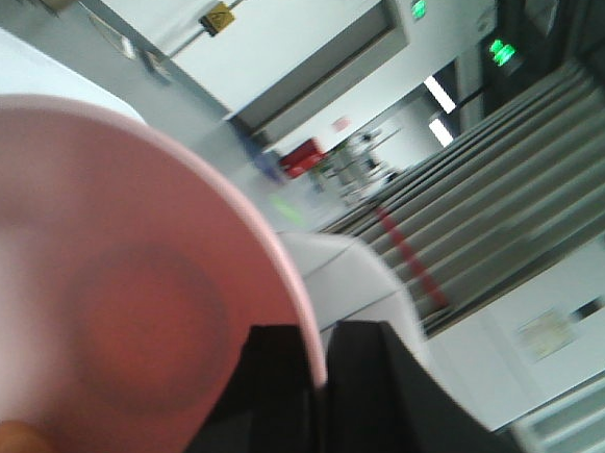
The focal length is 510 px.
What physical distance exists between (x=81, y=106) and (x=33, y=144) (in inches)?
0.75

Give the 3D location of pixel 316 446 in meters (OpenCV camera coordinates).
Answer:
(0.002, 0.036, 0.084)

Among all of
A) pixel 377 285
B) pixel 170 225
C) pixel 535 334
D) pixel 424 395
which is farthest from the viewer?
pixel 535 334

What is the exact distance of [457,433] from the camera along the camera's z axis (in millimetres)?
73

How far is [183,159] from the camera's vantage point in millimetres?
112

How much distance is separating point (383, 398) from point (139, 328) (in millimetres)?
100

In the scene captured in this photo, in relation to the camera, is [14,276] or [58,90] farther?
[58,90]

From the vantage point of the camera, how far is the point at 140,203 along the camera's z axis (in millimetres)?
143

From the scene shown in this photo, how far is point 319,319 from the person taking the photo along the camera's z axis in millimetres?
1194

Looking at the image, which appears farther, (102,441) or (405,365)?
(102,441)

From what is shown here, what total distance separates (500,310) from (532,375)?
36.2 centimetres

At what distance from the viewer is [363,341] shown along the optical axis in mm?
107

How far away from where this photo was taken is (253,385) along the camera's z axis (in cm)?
9.0

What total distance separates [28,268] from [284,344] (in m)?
0.095

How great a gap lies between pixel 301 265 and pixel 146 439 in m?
1.020

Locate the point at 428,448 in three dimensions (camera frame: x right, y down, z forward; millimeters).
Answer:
(17, 30, 70)

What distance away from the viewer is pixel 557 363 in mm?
2685

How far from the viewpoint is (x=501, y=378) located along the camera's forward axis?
2.755 metres

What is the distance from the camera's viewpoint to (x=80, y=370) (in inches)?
6.56

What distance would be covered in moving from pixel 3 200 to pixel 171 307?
0.181 ft

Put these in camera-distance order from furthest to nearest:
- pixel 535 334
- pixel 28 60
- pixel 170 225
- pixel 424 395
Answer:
pixel 535 334, pixel 28 60, pixel 170 225, pixel 424 395

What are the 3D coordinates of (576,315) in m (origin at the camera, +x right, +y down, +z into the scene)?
(1.446, 0.467, 2.716)
